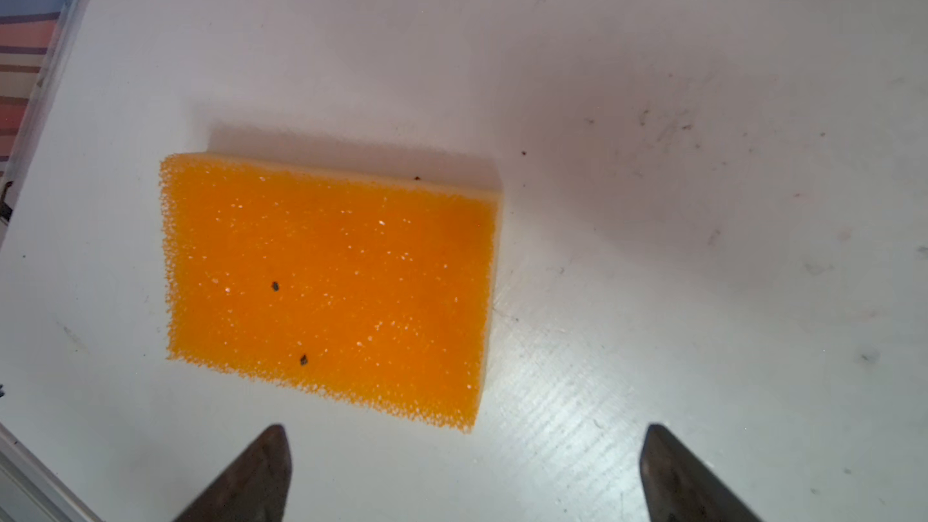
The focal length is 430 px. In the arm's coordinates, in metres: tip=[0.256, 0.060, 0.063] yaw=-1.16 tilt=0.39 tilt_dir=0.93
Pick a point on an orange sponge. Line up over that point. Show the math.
Orange sponge: at (332, 272)
Going straight down, the gripper lands at: (485, 364)
Gap right in the image ≈ -0.049 m
Gap up in the image ≈ 0.026 m
Image right, in the arm's axes = (cos(yaw), sin(yaw)) = (cos(-1.16), sin(-1.16)) = (0.399, -0.917)
Image up, in the arm's axes = (-sin(yaw), cos(yaw)) = (0.917, 0.399)
Move = gap right × image right + gap up × image up = -0.049 × (0.399, -0.917) + 0.026 × (0.917, 0.399) = (0.004, 0.055) m
New position = tip + move = (0.256, 0.060) + (0.004, 0.055) = (0.260, 0.115) m
Distance to move = √(0.004² + 0.055²) = 0.055 m
Already lined up (within 0.02 m)? 0.055 ≥ 0.02, so no
